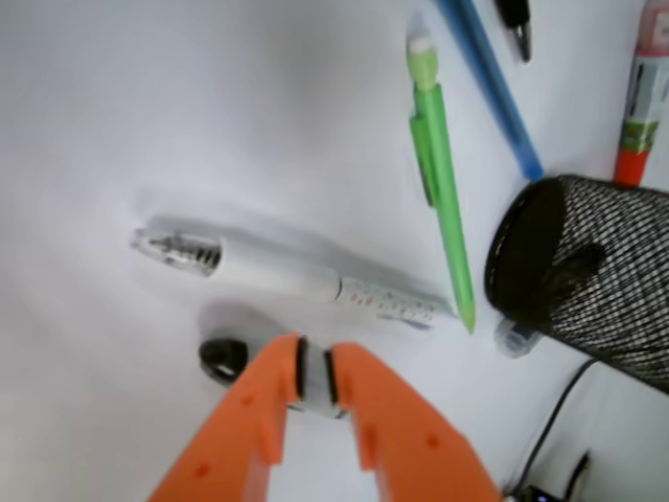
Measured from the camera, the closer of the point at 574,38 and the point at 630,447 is the point at 574,38.
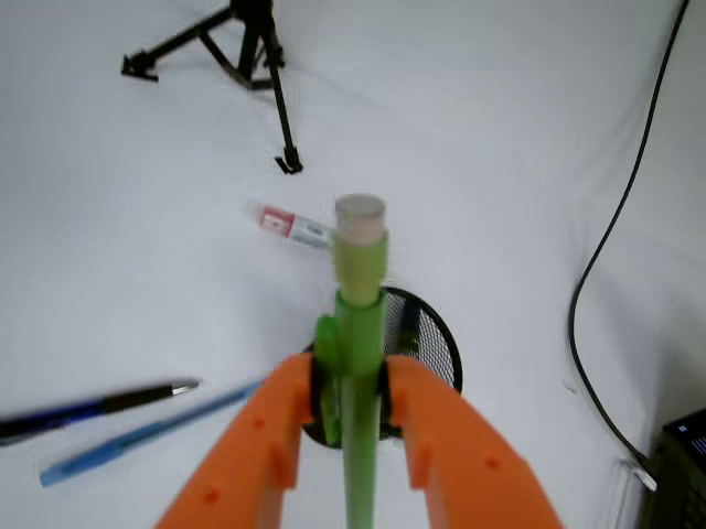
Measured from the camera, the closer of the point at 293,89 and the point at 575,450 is the point at 575,450.
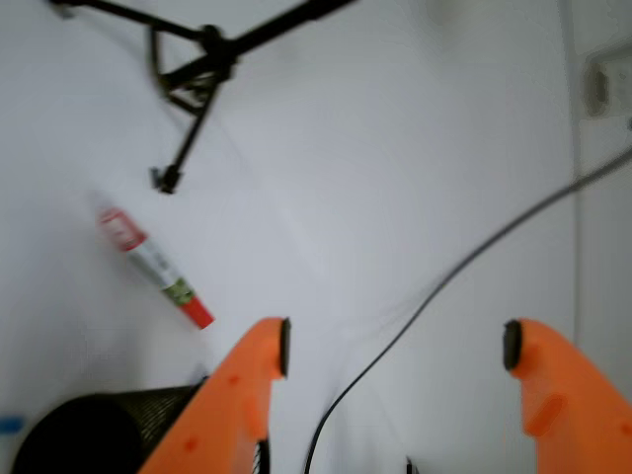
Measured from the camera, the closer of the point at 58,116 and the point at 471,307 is the point at 58,116.
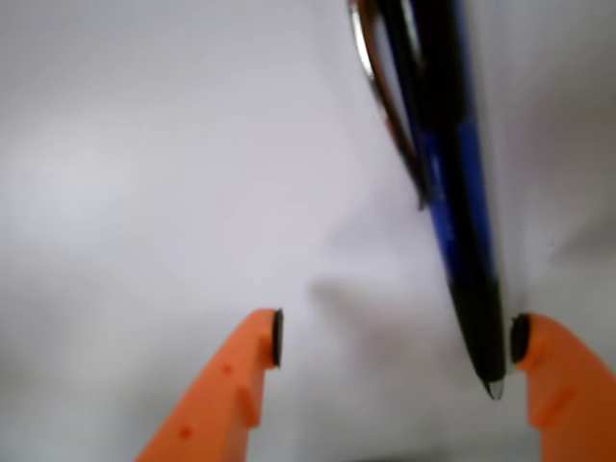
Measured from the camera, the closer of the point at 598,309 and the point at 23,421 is the point at 598,309.
